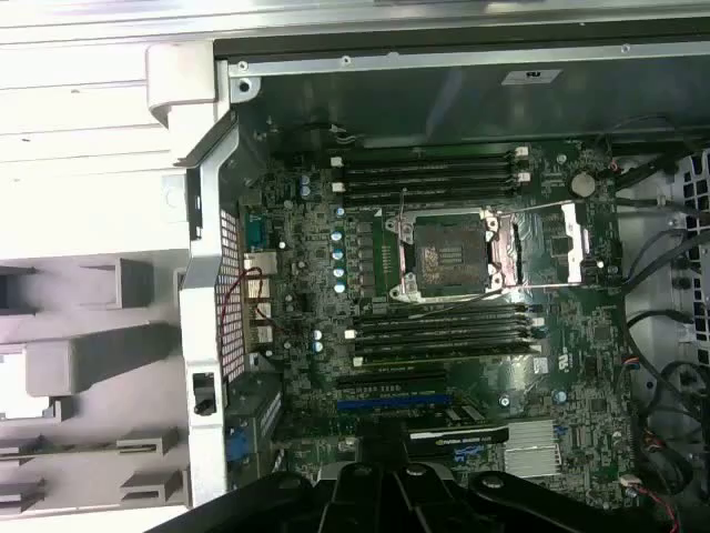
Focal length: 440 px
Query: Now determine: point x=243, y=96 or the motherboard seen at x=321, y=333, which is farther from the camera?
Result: The motherboard seen at x=321, y=333, by depth.
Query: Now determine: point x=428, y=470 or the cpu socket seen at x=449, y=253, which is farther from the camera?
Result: The cpu socket seen at x=449, y=253, by depth.
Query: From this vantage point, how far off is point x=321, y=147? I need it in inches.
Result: I'd say 14 inches.
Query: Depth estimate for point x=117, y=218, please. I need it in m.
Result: Its depth is about 0.37 metres.
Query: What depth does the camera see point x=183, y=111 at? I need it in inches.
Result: It's 8 inches away.
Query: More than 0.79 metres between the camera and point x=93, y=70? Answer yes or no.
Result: no
